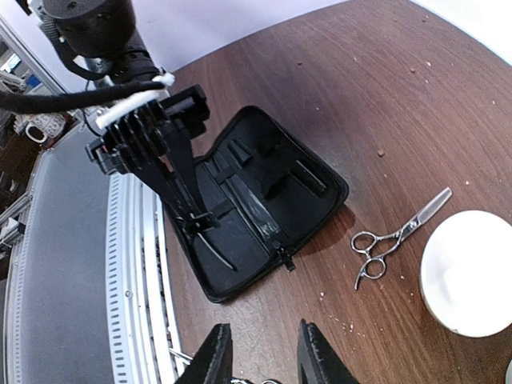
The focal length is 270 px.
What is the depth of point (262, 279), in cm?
30.7
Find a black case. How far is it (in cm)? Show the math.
Position in the image: (270, 192)
Opposite edges: (195, 273), (302, 145)
Size in the image = √((302 - 195)² + (273 - 145)²) = 167 px
Physical size ≈ 20.8 cm
Depth = focal length × physical size / size in the image = 270 × 20.8 / 167 = 33.6 cm
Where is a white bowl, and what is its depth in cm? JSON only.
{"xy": [466, 263], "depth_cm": 22.3}
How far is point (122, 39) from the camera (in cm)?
15.7
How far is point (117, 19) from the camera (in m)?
0.134
